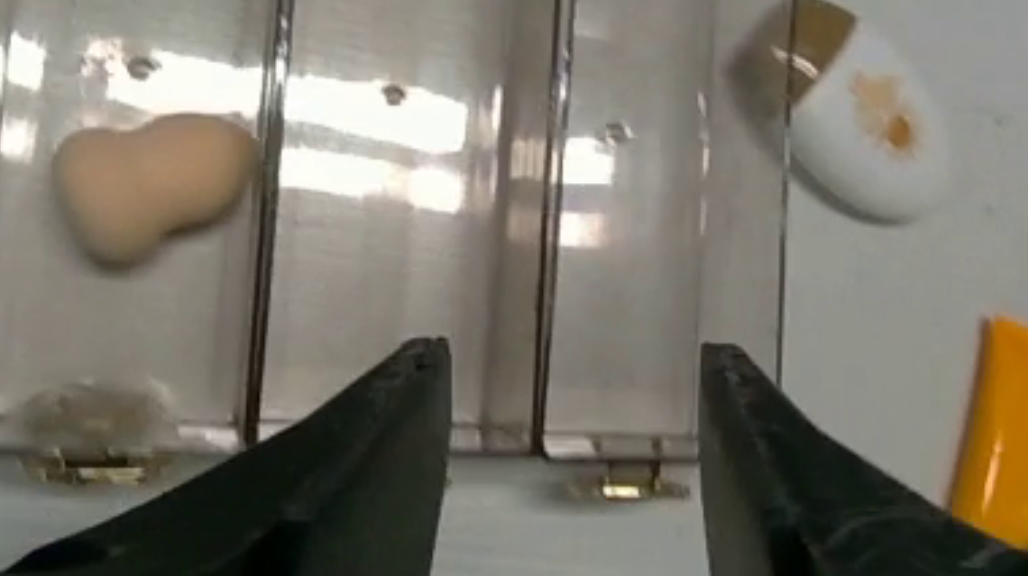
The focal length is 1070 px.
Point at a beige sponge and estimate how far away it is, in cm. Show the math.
Pixel: (160, 179)
Edge pixels: (64, 205), (253, 171)
Apparent size = √((253 − 64)² + (205 − 171)²) = 192 px
True size ≈ 5.3 cm
Distance from the camera = focal length × true size ÷ apparent size = 1070 × 5.3 ÷ 192 = 29.5 cm
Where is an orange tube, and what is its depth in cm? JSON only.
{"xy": [1021, 371], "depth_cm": 43.0}
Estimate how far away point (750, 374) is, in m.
0.125
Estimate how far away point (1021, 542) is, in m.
0.414
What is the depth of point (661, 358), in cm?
38.6
